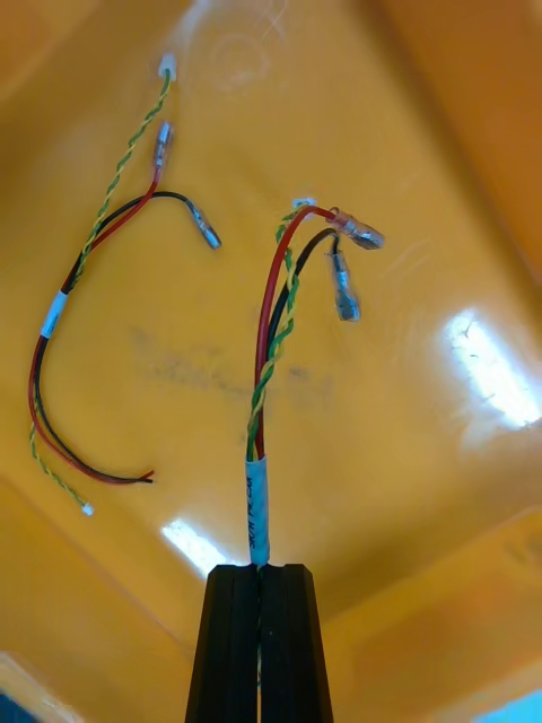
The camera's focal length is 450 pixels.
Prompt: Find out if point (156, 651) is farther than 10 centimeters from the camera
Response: yep

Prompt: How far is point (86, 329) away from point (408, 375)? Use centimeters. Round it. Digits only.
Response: 15

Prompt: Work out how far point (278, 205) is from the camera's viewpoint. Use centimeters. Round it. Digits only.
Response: 18

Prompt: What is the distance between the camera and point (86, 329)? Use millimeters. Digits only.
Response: 201

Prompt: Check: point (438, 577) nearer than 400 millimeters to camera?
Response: yep

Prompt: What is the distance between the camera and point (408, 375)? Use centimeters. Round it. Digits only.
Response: 21

